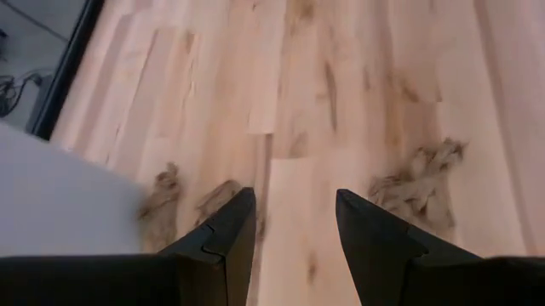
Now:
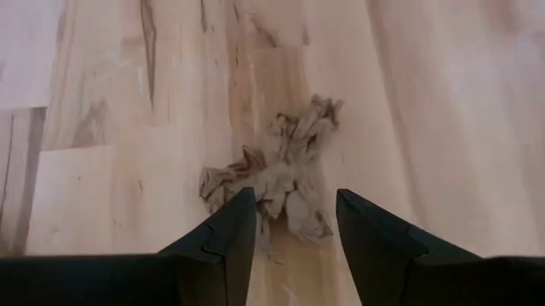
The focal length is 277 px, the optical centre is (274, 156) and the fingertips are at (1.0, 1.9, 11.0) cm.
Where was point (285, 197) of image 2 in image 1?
[427, 199]
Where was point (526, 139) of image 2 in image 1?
out of view
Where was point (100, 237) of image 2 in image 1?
[306, 214]
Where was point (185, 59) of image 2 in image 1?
[355, 108]
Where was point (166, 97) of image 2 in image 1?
[344, 131]
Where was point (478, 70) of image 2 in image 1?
out of view
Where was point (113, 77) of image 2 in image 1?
[311, 118]
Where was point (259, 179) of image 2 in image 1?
[408, 187]
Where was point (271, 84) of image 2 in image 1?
[413, 127]
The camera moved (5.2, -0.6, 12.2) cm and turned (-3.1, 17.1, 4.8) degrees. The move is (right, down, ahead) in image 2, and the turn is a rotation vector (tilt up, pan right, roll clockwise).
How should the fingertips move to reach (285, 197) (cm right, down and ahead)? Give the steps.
In image 1: (427, 199)
Lens distortion: small
Without the rotation = (427, 199) rotated by (3.1, -17.1, -4.8) degrees = (334, 172)
Shift in x = 334 - 285 = 49 px
Pixels from centre = 334 - 274 = 60 px
Depth = (focal length · move right - pixels from centre · move ahead) / shift = (277 · 5.2 - 60 · 12.2) / 49 = (1440.4 - 732) / 49 = 708.4 / 49 = 14.5 cm
Right of the camera = (x - centre x) · depth / focal length = (285 - 274) · 14.5 / 277 = 0.6 cm
Down from the camera = (y - centre y) · depth / focal length = (197 - 156) · 14.5 / 277 = 2.1 cm
From the fingertips = (right, down, depth) - fingertips = (0.6, 2.1, 14.5) - (1.0, 1.9, 11.0) = (-0.4, 0.2, 3.5) cm
Would the fingertips close on that exact spot? no
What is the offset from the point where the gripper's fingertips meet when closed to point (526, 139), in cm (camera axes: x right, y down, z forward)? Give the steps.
In image 1: out of view, so can't triangulate
Estimated depth ≈ 16.9 cm
Right of the camera ≈ 15.6 cm
Down from the camera ≈ -1.0 cm
From the fingertips = (right, down, depth) - fingertips = (15.6, -1.0, 16.9) - (1.0, 1.9, 11.0) = (14.6, -2.9, 5.9) cm
Would the fingertips close on that exact spot? no
